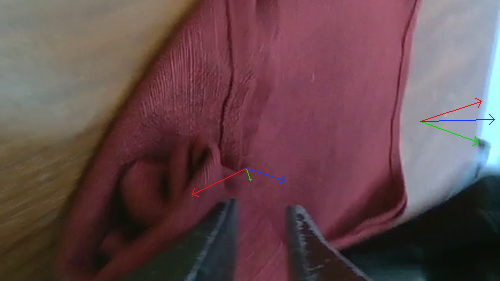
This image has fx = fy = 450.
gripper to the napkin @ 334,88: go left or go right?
right
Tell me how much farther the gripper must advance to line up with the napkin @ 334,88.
109 millimetres
